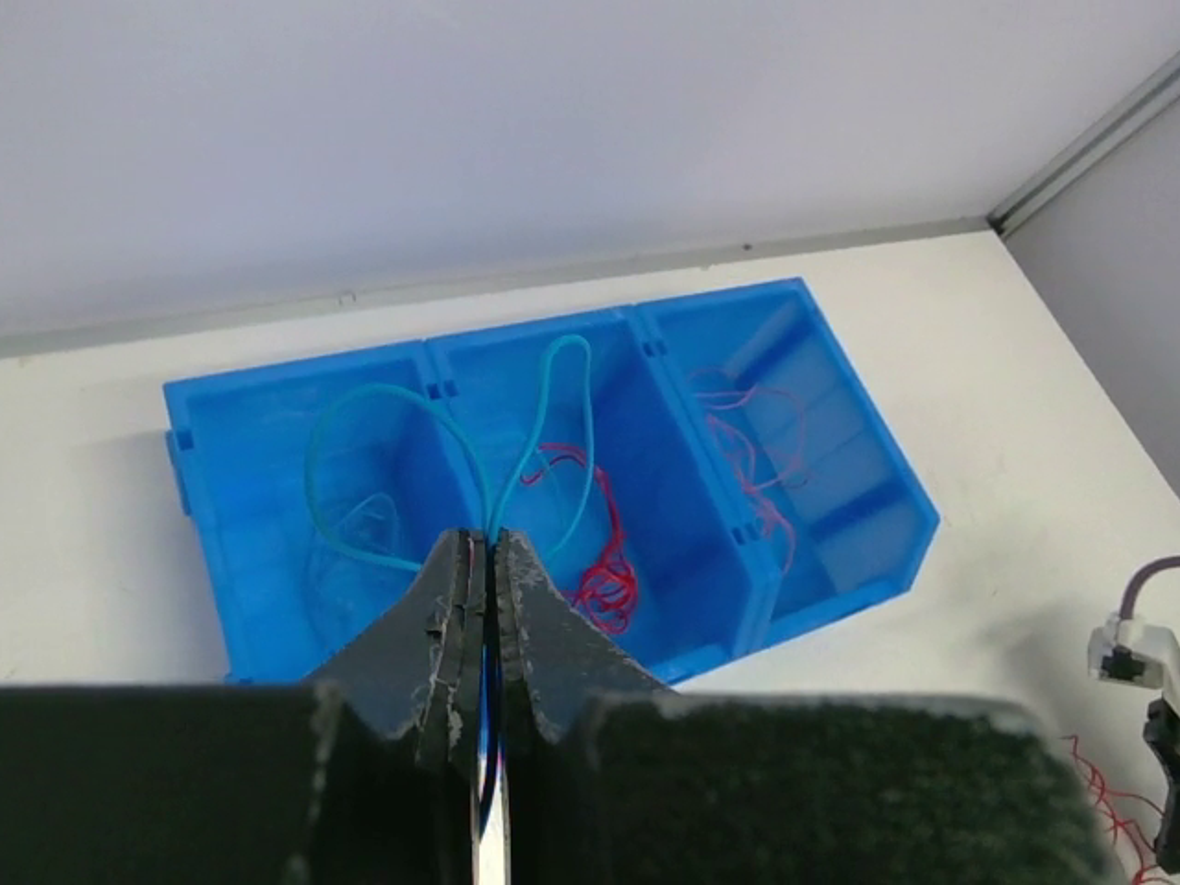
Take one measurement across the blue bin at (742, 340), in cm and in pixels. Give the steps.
Real span ≈ 24.2 cm
Edges: (733, 289), (865, 608)
Span in the image = √((865 - 733)² + (608 - 289)²) = 345 px
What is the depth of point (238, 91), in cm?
43.4
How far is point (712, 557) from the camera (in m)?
0.50
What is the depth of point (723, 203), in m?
0.71
